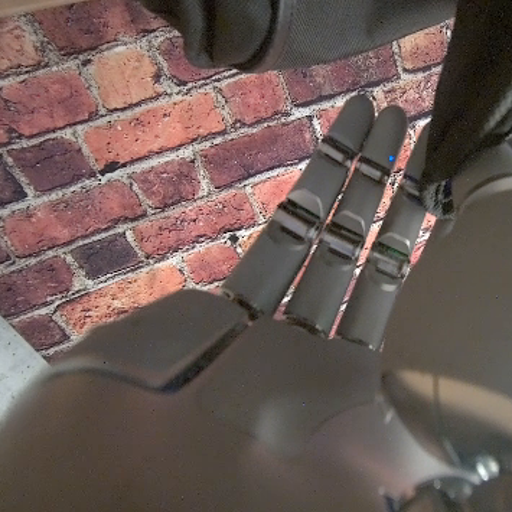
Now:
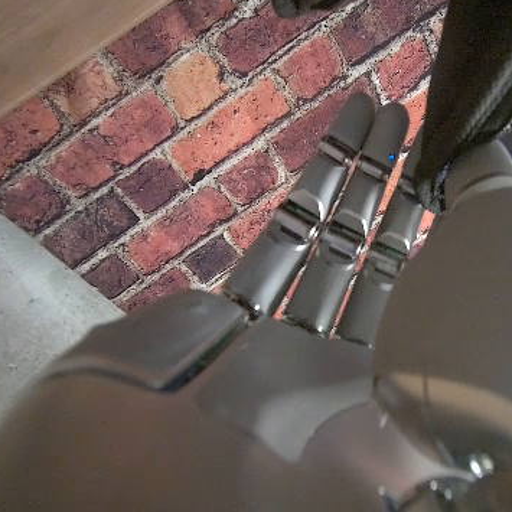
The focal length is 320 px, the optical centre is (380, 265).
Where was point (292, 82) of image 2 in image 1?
[232, 104]
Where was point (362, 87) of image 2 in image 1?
[302, 127]
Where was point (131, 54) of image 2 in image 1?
[61, 30]
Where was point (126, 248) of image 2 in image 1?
[1, 223]
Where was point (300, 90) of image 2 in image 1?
[240, 113]
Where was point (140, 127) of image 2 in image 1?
[54, 103]
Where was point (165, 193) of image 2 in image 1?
[66, 176]
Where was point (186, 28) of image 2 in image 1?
[129, 23]
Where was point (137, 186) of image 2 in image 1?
[34, 161]
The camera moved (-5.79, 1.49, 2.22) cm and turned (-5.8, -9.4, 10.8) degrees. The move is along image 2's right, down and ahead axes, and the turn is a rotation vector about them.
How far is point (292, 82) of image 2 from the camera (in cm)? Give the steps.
Match in image 1: (232, 104)
Lens distortion: small, but non-square pixels can throw off triangulation
Estimated depth ~ 49.0 cm
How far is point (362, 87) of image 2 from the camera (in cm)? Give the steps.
Match in image 1: (302, 127)
Lens distortion: small, but non-square pixels can throw off triangulation
Estimated depth ~ 50.4 cm
